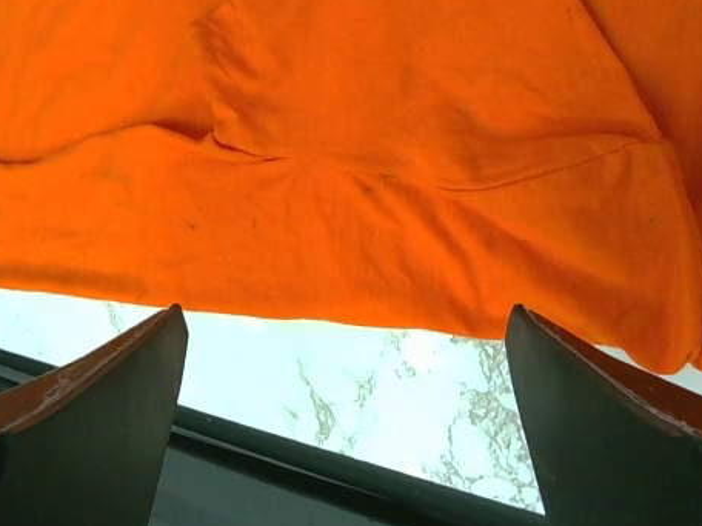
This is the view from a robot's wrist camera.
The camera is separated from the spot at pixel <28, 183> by 40 cm.
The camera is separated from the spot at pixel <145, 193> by 36 cm.
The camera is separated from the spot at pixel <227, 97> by 31 cm.
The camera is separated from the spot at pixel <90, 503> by 10 cm.
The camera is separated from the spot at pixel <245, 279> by 34 cm.
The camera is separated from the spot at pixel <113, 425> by 11 cm.
